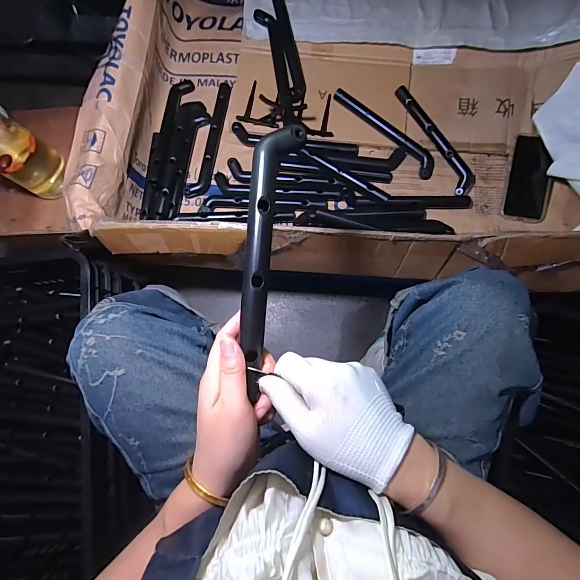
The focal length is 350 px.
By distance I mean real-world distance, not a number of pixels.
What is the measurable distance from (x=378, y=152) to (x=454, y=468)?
1.933 ft

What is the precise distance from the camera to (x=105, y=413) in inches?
16.87

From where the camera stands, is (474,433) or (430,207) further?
(430,207)

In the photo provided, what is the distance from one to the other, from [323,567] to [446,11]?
87.3 centimetres

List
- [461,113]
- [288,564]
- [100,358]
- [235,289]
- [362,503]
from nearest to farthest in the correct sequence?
[288,564]
[362,503]
[100,358]
[461,113]
[235,289]

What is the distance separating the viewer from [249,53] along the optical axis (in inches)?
27.95

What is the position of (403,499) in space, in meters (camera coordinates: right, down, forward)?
(0.085, 0.158, 0.262)

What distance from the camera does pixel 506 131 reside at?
66.5cm

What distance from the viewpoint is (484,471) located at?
0.444m

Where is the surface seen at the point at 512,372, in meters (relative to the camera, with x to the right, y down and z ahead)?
(0.259, 0.097, 0.406)

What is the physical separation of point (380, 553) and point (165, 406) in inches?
12.05

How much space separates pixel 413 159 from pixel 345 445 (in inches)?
23.93

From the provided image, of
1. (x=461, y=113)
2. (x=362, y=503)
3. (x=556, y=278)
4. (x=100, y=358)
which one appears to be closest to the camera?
(x=362, y=503)

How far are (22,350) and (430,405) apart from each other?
0.743 meters

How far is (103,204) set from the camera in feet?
1.895

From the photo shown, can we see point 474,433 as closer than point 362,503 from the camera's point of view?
No

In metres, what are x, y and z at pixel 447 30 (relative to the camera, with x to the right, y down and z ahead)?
(0.297, -0.491, 0.660)

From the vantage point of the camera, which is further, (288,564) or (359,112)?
(359,112)

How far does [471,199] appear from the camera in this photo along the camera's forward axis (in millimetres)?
663

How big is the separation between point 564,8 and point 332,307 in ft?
2.288

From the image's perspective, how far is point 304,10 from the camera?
0.691 metres

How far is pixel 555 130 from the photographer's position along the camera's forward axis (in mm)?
635

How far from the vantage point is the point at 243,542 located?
21.9 centimetres
